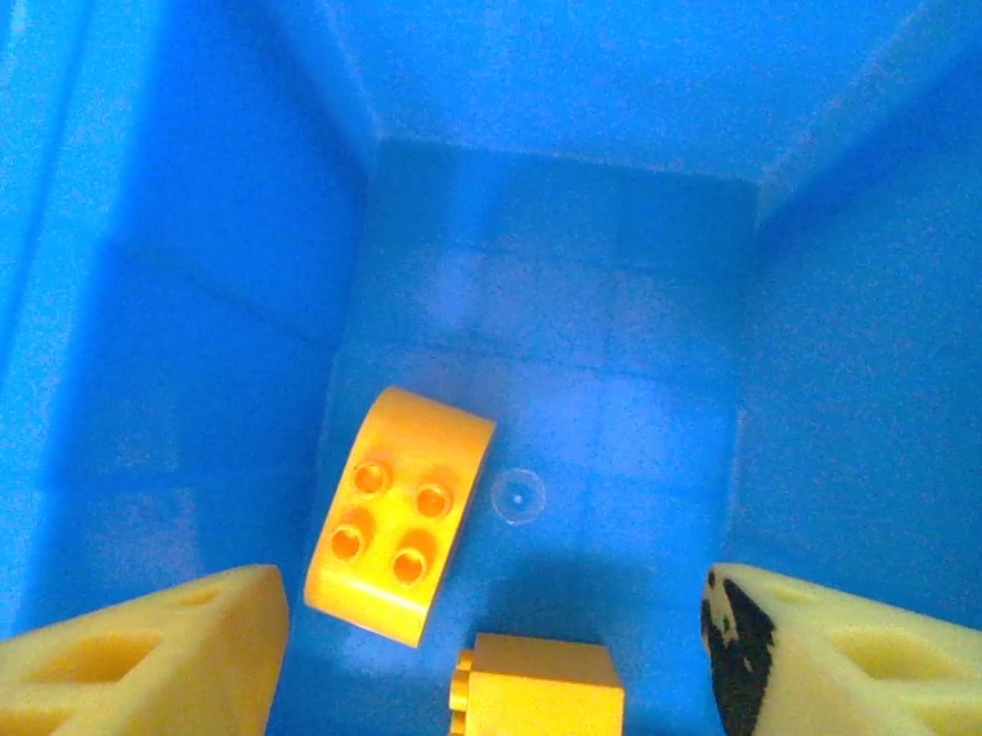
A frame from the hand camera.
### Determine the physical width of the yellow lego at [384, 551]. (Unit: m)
It measures about 0.031 meters.

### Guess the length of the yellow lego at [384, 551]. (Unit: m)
Looks like 0.059 meters.

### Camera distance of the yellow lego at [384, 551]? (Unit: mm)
Roughly 146 millimeters.

